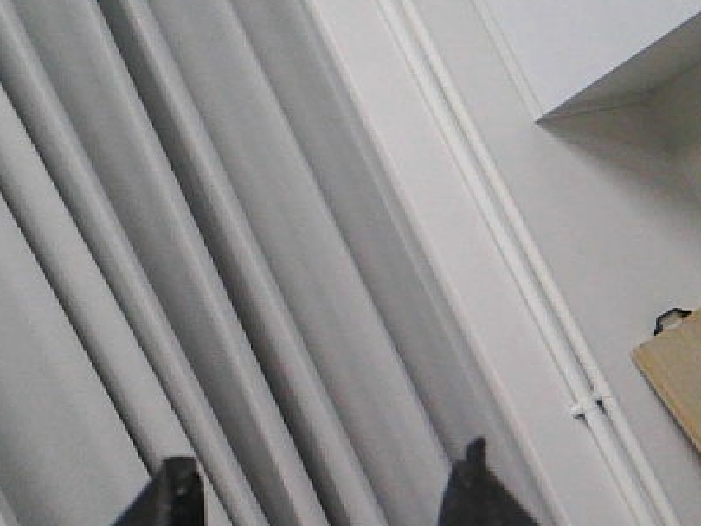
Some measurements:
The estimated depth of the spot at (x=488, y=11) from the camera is 137 centimetres.
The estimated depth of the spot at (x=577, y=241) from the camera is 128 centimetres.
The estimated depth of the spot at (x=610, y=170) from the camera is 143 centimetres.
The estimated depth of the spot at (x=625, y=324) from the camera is 128 centimetres.
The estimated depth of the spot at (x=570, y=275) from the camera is 123 centimetres.
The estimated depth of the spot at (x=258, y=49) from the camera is 103 centimetres.
